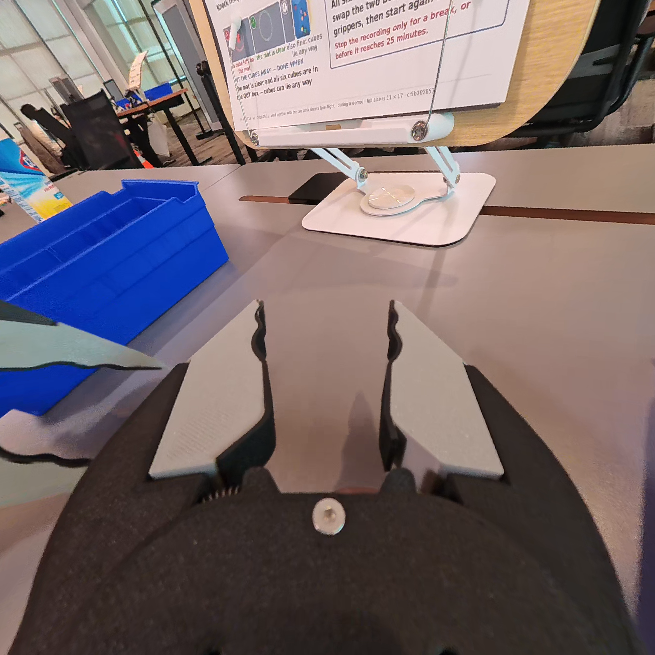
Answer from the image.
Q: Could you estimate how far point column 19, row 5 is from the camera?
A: Roughly 461.5 cm
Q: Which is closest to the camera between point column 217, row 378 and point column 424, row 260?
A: Point column 217, row 378
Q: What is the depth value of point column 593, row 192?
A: Roughly 29.2 cm
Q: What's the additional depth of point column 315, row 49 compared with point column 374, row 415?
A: Roughly 3.1 cm
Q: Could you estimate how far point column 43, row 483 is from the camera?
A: Roughly 14.6 cm
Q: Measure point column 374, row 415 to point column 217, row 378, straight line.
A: Roughly 13.5 cm
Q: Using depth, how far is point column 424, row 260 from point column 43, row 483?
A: Roughly 32.7 cm
